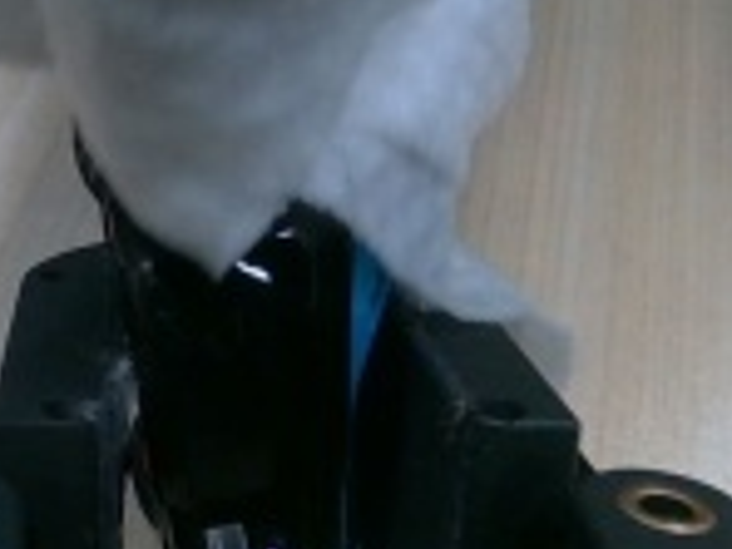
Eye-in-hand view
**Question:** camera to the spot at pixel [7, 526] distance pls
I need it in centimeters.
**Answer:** 6.5 cm

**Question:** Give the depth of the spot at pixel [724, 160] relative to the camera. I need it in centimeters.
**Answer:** 17.2 cm

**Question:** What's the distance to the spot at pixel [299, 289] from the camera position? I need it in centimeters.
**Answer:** 8.4 cm

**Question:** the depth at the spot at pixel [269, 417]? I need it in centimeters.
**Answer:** 8.6 cm

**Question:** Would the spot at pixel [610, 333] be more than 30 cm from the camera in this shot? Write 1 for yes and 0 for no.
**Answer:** 0

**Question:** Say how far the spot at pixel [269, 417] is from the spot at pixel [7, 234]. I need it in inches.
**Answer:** 3.3 in

